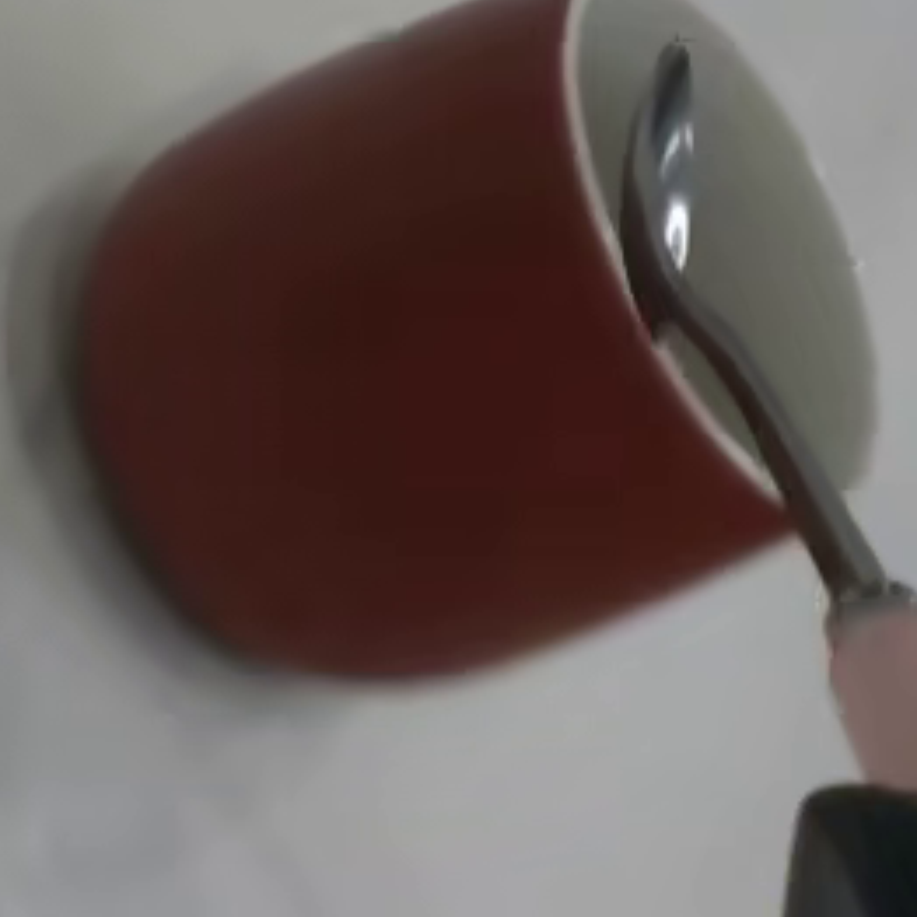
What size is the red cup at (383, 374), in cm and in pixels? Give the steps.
Real span ≈ 11.0 cm
Endpoints: (107, 488), (822, 193)
Span in the image = √((822 - 107)² + (488 - 193)²) = 773 px
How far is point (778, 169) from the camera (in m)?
0.303
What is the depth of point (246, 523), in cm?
28.7
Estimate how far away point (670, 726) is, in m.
0.414
